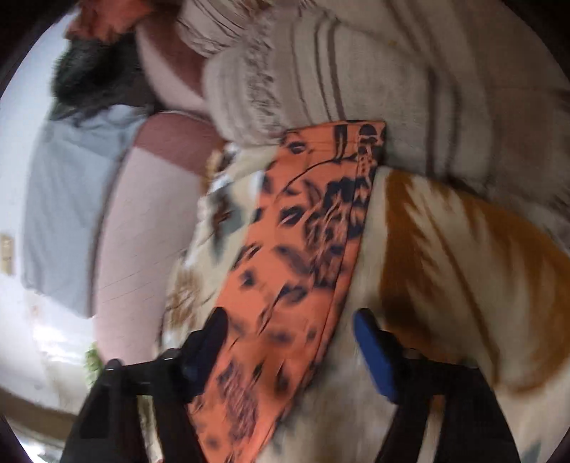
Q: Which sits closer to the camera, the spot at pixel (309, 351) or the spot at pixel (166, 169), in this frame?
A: spot at pixel (309, 351)
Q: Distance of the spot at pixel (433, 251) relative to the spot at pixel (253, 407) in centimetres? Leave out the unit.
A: 17.8
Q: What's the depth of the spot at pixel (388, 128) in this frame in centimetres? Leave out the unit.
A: 10.4
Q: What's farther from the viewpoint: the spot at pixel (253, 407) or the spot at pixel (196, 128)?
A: spot at pixel (196, 128)
